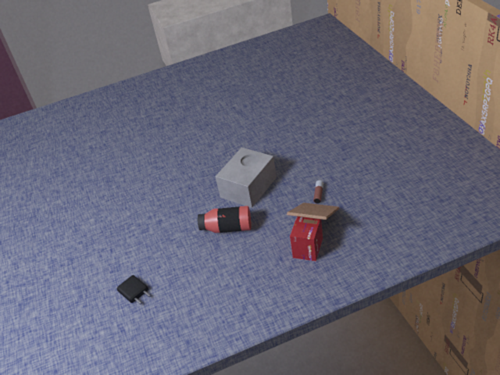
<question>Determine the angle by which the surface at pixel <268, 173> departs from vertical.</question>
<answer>approx. 0°</answer>
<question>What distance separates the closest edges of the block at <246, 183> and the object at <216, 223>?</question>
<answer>approx. 26 mm</answer>
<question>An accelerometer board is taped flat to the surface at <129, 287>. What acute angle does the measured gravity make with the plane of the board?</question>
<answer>approx. 90°</answer>
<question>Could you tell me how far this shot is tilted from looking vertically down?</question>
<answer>approx. 48°</answer>
